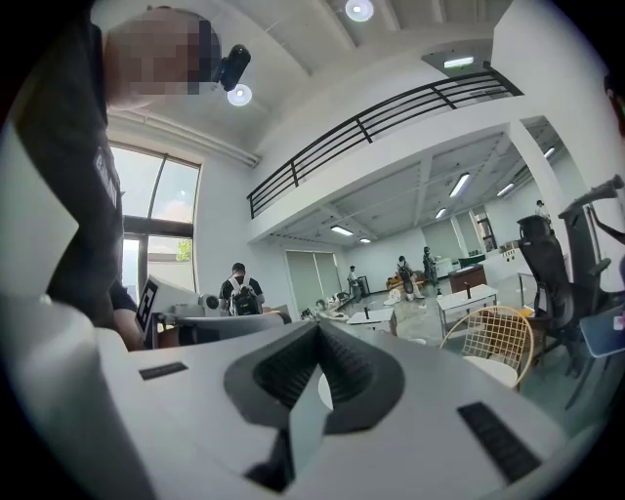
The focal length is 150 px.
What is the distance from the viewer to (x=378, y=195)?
3094 mm

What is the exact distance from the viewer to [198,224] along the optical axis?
8.417 feet

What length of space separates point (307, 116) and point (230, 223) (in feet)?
10.09

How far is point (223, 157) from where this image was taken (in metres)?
3.36

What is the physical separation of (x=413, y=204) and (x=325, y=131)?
3222 millimetres

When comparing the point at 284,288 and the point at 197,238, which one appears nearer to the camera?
the point at 197,238

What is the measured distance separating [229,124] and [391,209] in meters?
5.21

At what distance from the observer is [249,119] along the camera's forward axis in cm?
305.1

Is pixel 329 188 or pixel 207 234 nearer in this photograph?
pixel 329 188

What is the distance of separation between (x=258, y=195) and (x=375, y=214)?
3.29 metres

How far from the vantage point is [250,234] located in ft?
10.75

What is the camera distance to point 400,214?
4.51 m

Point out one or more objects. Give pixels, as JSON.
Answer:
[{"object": "cushion", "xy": [493, 371]}, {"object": "gold wire chair", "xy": [493, 342]}]

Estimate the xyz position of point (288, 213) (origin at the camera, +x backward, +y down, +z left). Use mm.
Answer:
(-2618, -626, 502)

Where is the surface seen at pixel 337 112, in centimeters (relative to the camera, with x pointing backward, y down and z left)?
(-239.3, -278.2, -43.7)

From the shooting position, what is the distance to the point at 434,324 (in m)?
2.22

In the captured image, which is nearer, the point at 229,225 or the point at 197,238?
the point at 197,238

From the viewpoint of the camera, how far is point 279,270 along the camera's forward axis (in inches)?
157.73
